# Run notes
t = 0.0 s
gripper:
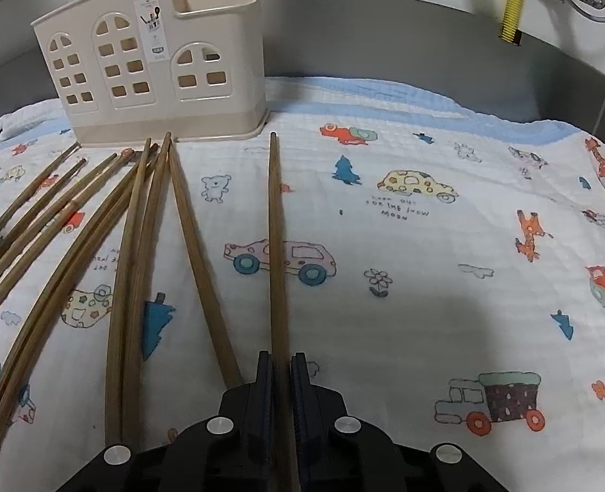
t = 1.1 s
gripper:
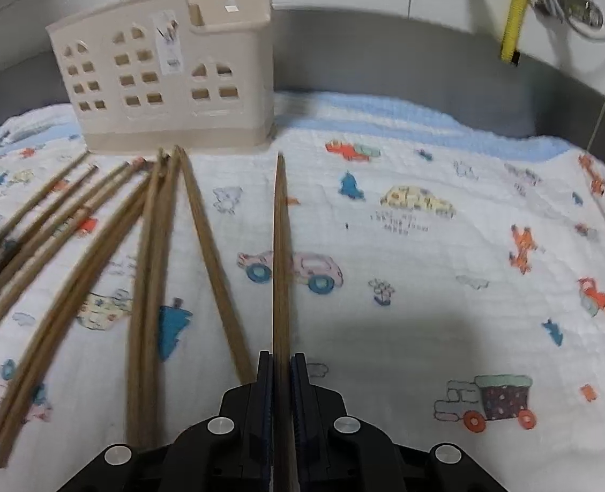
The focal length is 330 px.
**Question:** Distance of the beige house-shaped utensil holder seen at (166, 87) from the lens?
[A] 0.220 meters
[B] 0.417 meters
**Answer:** A

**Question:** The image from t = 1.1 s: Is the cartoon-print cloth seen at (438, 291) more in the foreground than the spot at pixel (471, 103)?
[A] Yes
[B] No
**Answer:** A

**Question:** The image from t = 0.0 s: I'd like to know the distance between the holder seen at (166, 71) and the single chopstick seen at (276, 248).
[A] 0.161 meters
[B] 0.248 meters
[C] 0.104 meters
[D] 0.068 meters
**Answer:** A

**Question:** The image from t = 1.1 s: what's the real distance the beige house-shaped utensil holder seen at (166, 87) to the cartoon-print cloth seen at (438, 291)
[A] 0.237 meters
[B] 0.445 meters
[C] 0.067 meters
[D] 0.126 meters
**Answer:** A

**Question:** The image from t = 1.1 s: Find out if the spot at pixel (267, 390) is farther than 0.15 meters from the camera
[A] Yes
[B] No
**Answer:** B

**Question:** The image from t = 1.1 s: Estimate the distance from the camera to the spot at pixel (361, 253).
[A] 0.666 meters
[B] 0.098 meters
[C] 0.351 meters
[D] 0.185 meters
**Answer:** D

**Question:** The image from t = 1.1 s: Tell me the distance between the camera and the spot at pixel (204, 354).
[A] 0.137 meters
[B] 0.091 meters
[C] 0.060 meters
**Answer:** A

